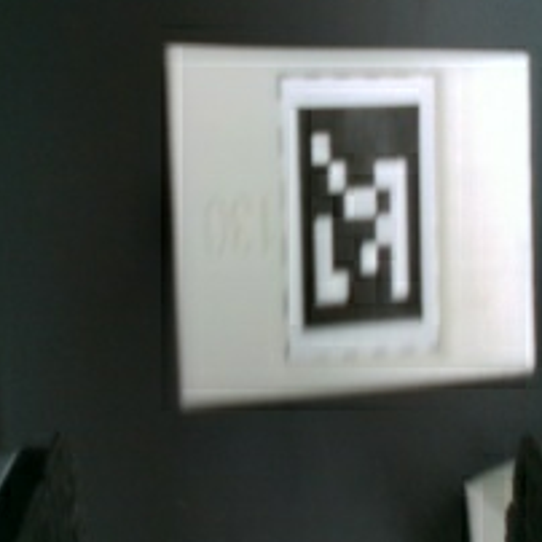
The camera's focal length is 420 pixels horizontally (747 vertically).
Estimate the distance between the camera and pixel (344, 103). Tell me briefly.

The distance from the camera to pixel (344, 103) is 64 mm.

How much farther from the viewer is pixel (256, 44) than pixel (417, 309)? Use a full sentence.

The difference in camera distance, pixel (256, 44) minus pixel (417, 309), is 115 mm.

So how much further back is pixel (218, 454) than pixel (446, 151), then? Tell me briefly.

The range offset of pixel (218, 454) beyond pixel (446, 151) is 116 mm.

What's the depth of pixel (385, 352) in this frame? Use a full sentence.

Seen from the camera, pixel (385, 352) lies at a depth of 66 mm.

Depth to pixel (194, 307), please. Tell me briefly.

Pixel (194, 307) is at a depth of 61 mm.

